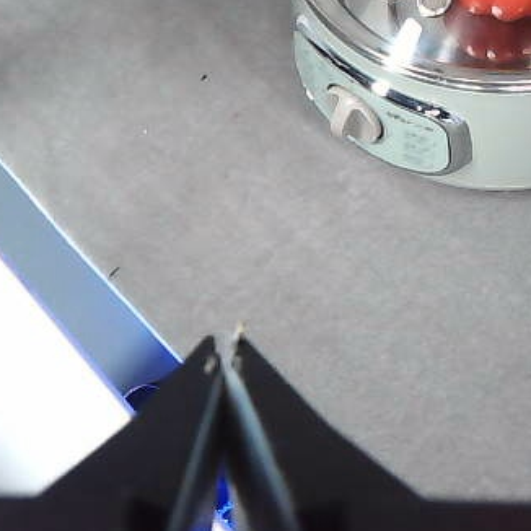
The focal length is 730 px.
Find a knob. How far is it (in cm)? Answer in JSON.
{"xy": [354, 121], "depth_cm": 39.8}
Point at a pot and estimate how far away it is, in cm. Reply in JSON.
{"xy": [456, 96], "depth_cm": 35.0}
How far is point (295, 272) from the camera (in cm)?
47.1
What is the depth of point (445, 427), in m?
0.417
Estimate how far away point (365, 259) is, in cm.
46.3
